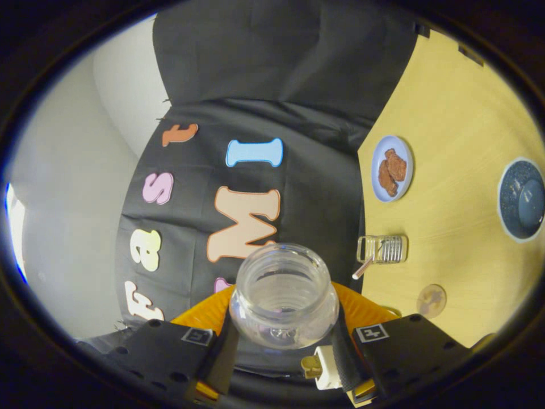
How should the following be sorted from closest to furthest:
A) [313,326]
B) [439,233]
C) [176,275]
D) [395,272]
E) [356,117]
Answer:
[313,326]
[439,233]
[395,272]
[176,275]
[356,117]

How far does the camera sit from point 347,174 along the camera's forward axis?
30.69 inches

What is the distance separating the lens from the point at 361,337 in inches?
2.20

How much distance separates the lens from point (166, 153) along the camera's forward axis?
1.095 m

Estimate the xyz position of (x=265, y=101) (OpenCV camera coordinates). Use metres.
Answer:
(-0.062, -0.785, 1.068)

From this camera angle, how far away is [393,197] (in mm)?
409

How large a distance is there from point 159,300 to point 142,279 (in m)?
0.164

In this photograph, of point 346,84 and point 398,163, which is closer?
point 398,163

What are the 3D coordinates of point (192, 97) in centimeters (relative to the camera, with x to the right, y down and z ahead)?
(-71.7, -106.5, 124.6)

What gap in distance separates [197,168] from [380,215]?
908 millimetres

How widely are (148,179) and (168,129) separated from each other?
607 millimetres

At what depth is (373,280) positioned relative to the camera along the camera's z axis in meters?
0.438

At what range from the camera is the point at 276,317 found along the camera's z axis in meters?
0.081

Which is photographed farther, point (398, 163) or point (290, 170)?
point (290, 170)

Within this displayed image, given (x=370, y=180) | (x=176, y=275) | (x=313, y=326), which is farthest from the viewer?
(x=176, y=275)

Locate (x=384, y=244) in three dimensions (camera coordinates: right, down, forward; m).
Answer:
(0.242, 0.099, 0.346)

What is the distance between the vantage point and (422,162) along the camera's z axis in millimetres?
309

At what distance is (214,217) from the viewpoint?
806 millimetres

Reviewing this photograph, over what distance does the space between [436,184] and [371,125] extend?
0.802 metres

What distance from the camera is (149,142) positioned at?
49.06 inches

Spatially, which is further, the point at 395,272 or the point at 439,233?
the point at 395,272

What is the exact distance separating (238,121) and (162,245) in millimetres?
931

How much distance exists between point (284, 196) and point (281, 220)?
0.122m
